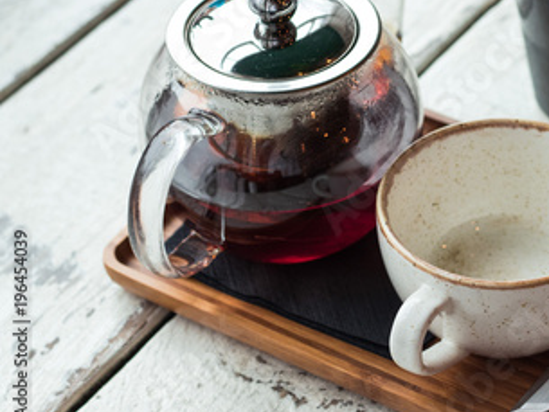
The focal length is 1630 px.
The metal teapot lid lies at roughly 66.3 cm from the camera.
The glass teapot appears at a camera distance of 66.5 cm.
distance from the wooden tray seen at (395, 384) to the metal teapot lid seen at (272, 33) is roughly 15.2 cm
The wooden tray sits 66.3 cm from the camera.
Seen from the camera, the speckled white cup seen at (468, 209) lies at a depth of 72.1 cm.
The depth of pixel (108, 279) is 73.2 cm.
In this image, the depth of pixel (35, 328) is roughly 71.0 cm.
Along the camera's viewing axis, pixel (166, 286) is 70.7 cm out.
